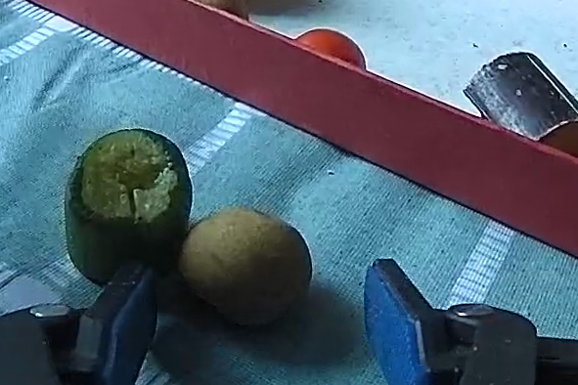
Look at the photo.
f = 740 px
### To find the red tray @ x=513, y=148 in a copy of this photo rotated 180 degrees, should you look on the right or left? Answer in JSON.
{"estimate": "left"}

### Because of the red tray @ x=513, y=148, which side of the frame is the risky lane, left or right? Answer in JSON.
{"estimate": "right"}

